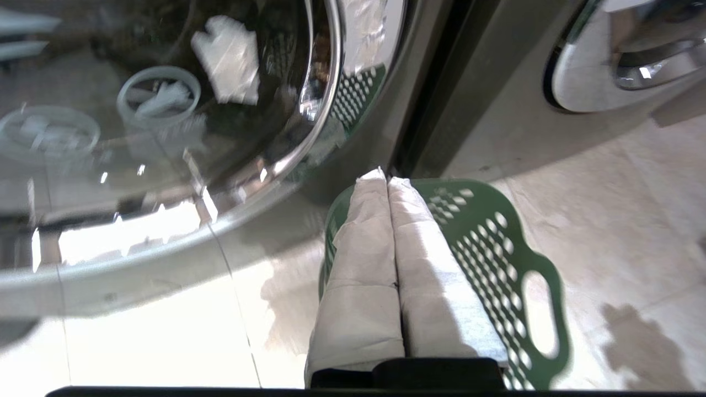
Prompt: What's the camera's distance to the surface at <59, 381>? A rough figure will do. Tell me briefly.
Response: Around 693 mm.

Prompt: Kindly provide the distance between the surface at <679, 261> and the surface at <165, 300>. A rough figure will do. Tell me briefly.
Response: Roughly 1189 mm.

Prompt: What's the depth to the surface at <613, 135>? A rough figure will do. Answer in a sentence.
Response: I'd estimate 913 mm.

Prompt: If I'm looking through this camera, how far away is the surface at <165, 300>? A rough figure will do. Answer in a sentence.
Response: I'd say 771 mm.

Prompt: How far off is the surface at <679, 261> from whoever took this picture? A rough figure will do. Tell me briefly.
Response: 846 mm, roughly.

